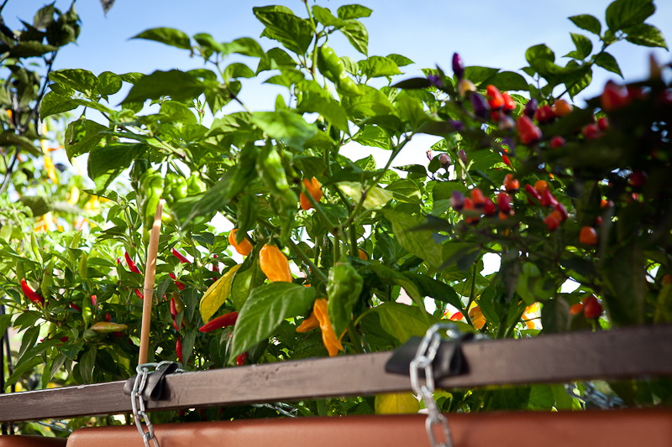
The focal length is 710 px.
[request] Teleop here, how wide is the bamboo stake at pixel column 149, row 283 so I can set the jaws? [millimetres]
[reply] Just about 9 mm.
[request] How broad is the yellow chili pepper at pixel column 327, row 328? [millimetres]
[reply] About 20 mm.
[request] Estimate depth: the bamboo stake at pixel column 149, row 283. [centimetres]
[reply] It's roughly 75.1 cm from the lens.
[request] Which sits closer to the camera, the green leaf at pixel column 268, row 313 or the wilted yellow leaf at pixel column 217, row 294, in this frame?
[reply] The green leaf, it seems.
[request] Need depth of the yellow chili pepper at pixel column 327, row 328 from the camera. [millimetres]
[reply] 652 mm or so.
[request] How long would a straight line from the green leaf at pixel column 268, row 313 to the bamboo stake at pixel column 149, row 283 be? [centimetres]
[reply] Close to 19.6 cm.
